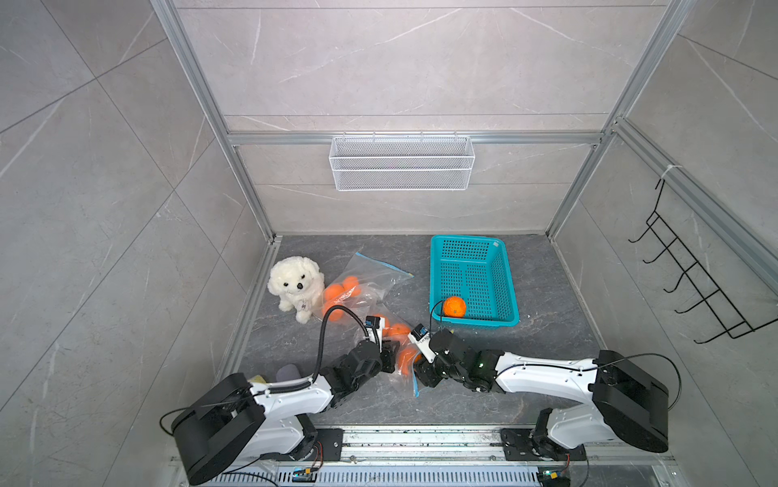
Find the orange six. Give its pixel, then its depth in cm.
(349, 282), 100.6 cm
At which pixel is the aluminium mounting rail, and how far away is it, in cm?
(464, 446), 76.2 cm
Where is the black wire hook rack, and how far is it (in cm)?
(732, 322), 59.7 cm
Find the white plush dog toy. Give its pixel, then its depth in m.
(299, 282), 0.861 m
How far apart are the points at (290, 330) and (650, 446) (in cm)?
88.9
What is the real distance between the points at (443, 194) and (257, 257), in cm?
79.1
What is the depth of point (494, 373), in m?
0.582
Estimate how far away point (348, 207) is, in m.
1.184
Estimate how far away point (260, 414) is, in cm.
44.7
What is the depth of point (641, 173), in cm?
83.0
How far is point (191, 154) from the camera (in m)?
0.803
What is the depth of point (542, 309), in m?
1.006
